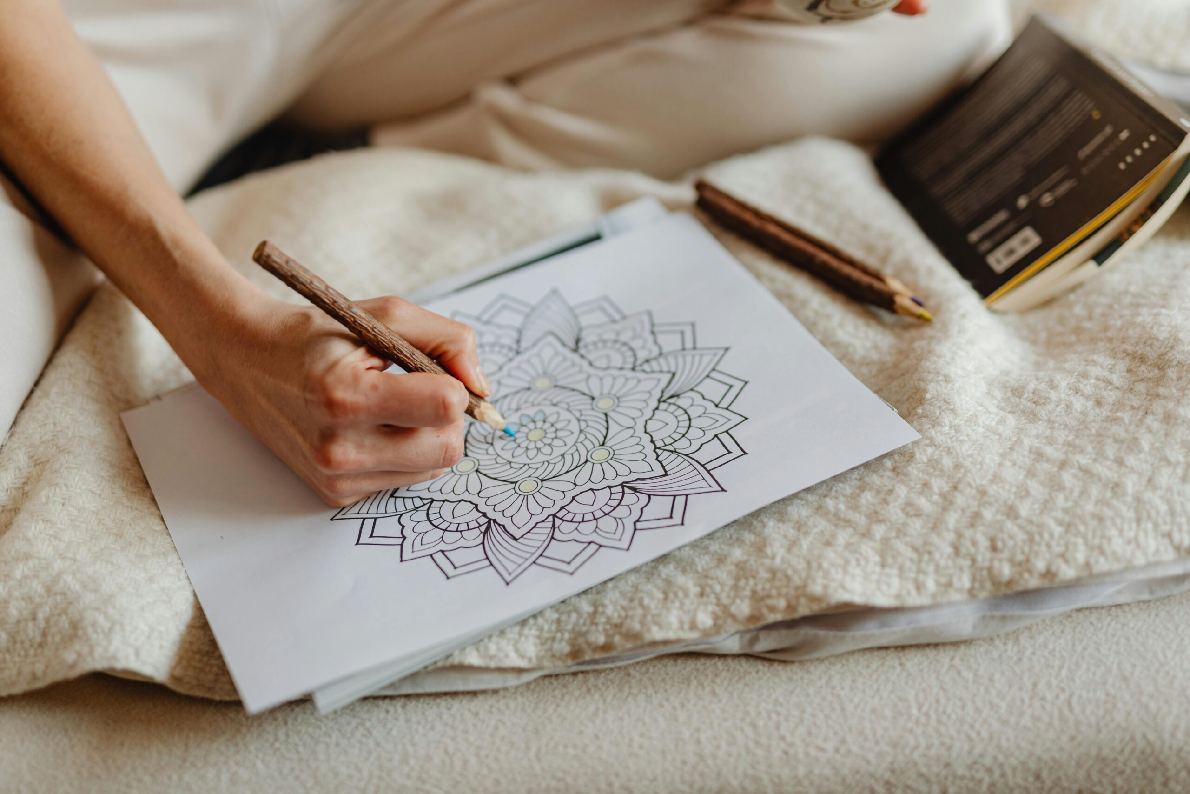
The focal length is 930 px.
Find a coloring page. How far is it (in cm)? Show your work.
Pixel: (523, 507)
Endpoints: (195, 590), (820, 347)
Size in pixels = √((820 − 195)² + (590 − 347)²) = 671 px
True size ≈ 28.1 cm
Distance = focal length × true size ÷ size in pixels = 930 × 28.1 ÷ 671 = 38.9 cm
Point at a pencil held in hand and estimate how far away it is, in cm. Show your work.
Pixel: (364, 326)
Endpoints: (257, 248), (512, 433)
Size in pixels = √((512 − 257)² + (433 − 248)²) = 315 px
True size ≈ 12.2 cm
Distance = focal length × true size ÷ size in pixels = 930 × 12.2 ÷ 315 = 36.0 cm
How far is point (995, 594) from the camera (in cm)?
34.1
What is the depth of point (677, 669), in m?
0.356
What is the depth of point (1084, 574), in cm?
33.8
